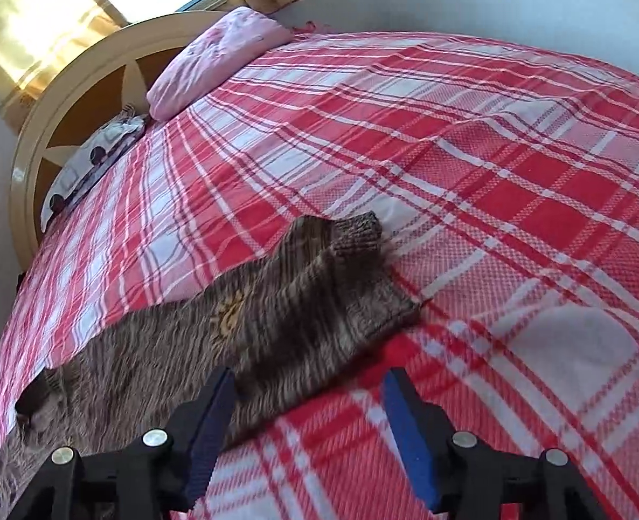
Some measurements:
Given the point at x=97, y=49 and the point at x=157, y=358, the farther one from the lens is the point at x=97, y=49.
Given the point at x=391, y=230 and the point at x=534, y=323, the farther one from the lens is the point at x=391, y=230.
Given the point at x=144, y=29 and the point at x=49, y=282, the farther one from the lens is the point at x=144, y=29.
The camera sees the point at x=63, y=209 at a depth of 109.2 centimeters.
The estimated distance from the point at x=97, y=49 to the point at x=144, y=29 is 23.8 centimeters.
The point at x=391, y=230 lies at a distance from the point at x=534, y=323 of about 11.1 centimeters.
